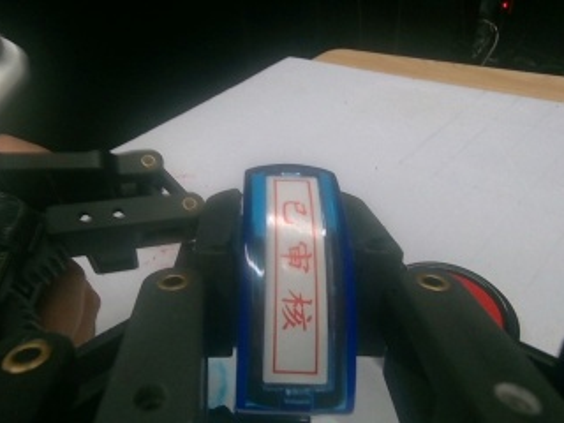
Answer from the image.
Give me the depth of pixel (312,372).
Pixel (312,372) sits about 7.4 cm away.
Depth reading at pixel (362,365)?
19.8 cm or so.
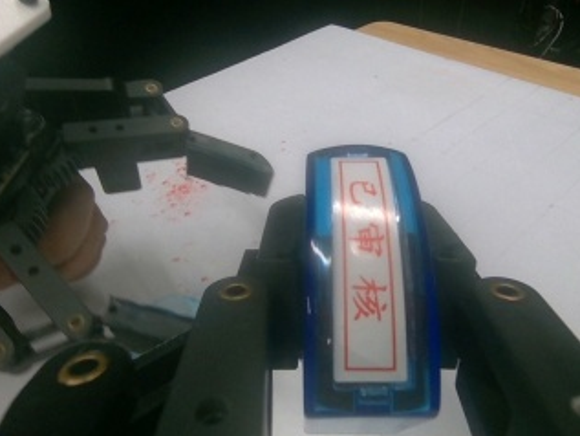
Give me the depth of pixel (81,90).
Pixel (81,90) sits about 16.9 cm away.
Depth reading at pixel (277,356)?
7.9 cm or so.
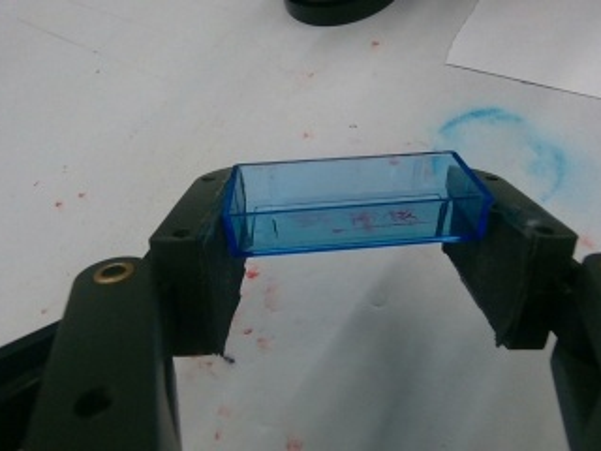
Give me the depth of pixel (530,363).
Pixel (530,363) sits about 11.2 cm away.
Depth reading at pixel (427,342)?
12.3 cm or so.
